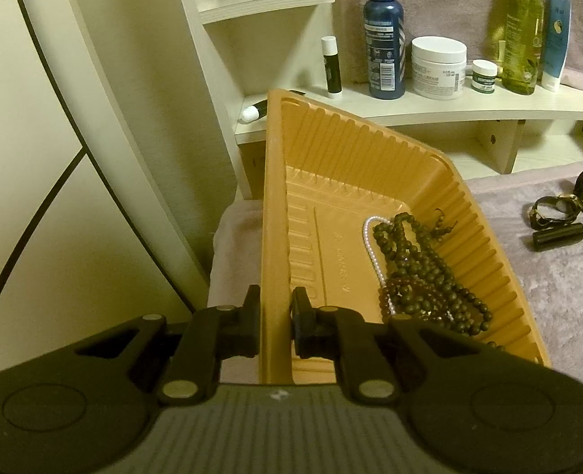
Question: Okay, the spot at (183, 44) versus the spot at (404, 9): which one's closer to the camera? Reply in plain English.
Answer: The spot at (404, 9) is nearer the lens.

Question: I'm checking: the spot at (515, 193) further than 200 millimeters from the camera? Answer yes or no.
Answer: yes

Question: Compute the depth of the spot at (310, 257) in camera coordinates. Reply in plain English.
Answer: The depth is 239 millimeters.

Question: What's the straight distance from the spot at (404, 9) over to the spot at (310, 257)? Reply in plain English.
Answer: Roughly 286 millimeters in a straight line.

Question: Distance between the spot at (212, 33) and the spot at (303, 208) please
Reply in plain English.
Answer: Close to 185 millimeters.

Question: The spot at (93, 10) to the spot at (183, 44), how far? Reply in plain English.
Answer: Around 128 millimeters, point to point.

